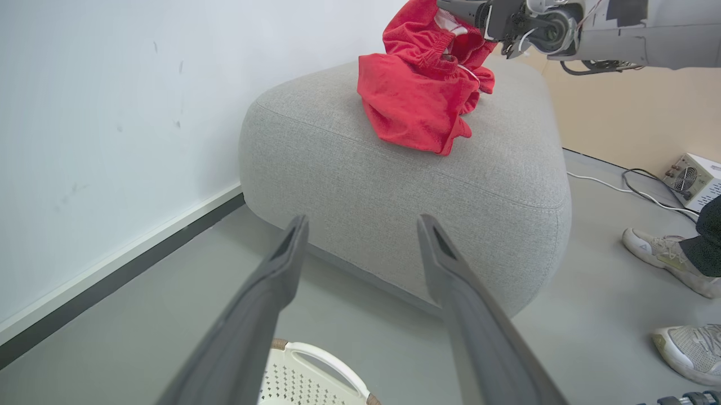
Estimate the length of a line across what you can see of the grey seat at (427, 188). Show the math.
Real span ≈ 52.5 cm
Endpoints: (245, 198), (567, 182)
Apparent span = √((567 − 245)² + (198 − 182)²) = 322 px
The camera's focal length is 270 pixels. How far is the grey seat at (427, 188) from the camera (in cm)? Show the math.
Distance from the camera = focal length × real span ÷ apparent span = 270 × 52.5 ÷ 322 = 44.0 cm
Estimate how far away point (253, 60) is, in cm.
55.6
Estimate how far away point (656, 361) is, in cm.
52.8
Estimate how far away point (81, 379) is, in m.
0.364
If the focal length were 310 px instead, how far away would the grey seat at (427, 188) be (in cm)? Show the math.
Distance from the camera = focal length × real span ÷ apparent span = 310 × 52.5 ÷ 322 = 50.5 cm
